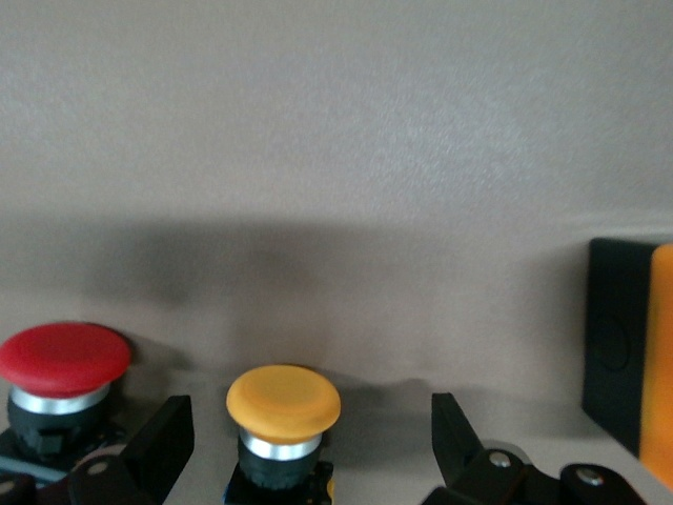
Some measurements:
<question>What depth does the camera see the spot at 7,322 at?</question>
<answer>~15.1 centimetres</answer>
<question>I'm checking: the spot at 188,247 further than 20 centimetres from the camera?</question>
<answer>No</answer>
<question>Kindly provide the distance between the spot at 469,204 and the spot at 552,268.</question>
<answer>~3.9 centimetres</answer>
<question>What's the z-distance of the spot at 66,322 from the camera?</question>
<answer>~15.1 centimetres</answer>
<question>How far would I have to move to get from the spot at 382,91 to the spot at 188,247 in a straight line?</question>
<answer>~8.8 centimetres</answer>
